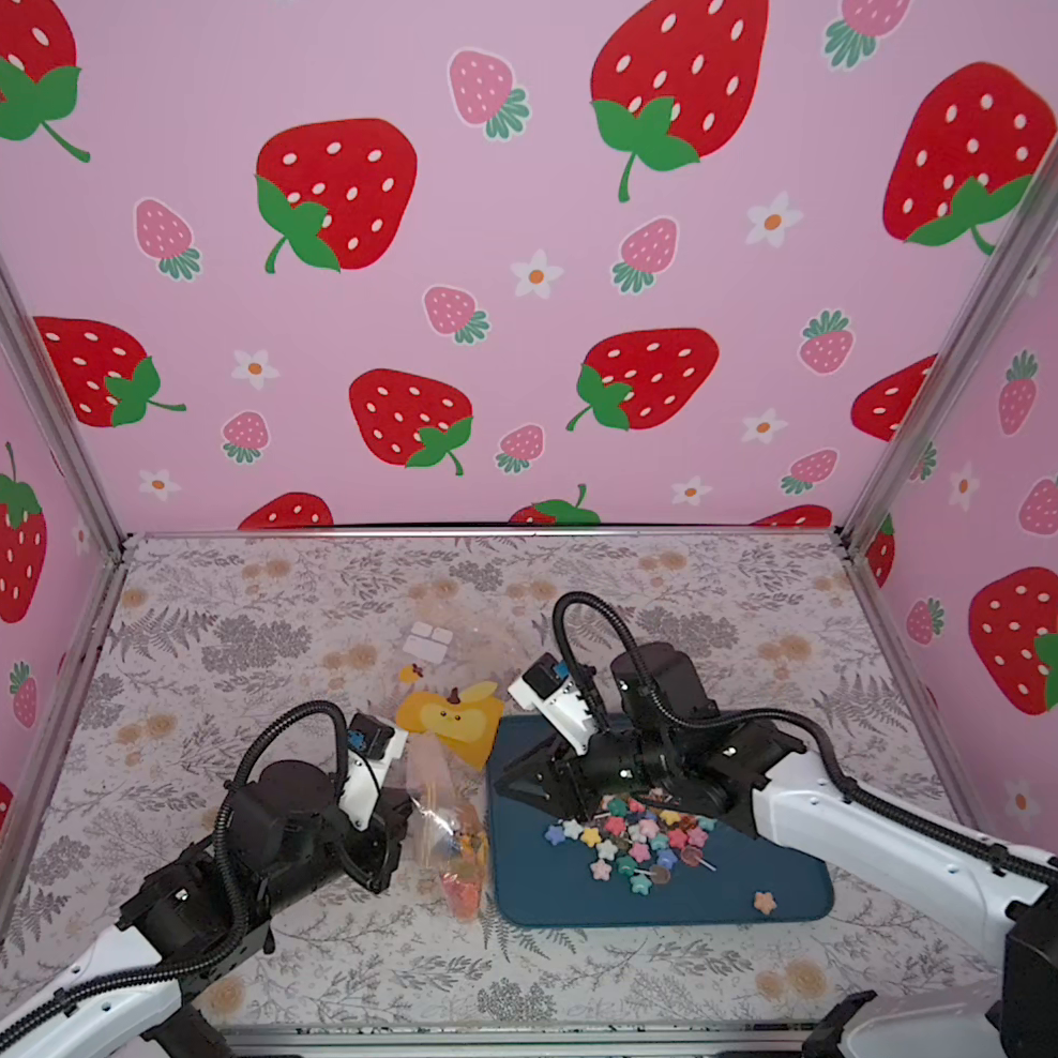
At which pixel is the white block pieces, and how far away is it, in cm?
(424, 640), 106.9 cm
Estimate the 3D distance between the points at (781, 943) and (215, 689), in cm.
75.5
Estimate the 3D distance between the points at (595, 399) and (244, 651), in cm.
61.2
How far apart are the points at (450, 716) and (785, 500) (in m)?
0.666
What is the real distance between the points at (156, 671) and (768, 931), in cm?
83.2
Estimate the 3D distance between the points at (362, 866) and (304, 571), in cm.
61.4
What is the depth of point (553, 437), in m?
1.162
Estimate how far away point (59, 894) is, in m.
0.887
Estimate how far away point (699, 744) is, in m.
0.654
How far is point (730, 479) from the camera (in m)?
1.222
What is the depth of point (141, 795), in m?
0.968
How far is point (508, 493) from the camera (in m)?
1.234
